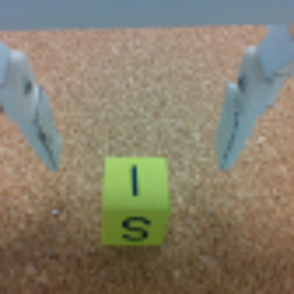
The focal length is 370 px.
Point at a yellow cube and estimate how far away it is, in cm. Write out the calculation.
Pixel: (134, 201)
Edges: (136, 159), (136, 243)
Size in the image = 243 − 159 = 84 px
Real size ≈ 4.4 cm
Depth = focal length × real size / size in the image = 370 × 4.4 / 84 = 19.4 cm
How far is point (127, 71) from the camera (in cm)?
31.2
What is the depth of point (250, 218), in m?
0.220
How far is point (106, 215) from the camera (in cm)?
18.0
